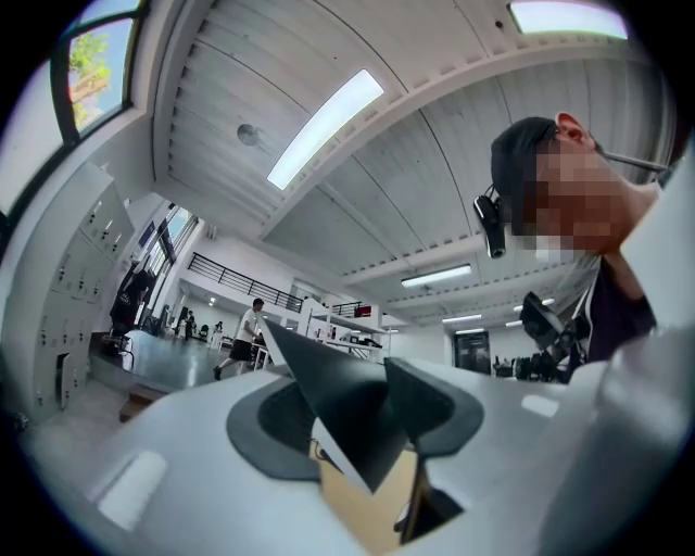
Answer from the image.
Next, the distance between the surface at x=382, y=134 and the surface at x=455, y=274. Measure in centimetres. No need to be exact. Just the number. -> 213
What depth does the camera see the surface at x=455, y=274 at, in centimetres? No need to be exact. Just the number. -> 229
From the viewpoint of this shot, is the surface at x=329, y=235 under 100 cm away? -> no
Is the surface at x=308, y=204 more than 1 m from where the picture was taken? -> yes
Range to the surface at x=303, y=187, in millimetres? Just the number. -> 1519
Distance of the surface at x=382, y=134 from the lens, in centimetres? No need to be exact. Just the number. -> 113
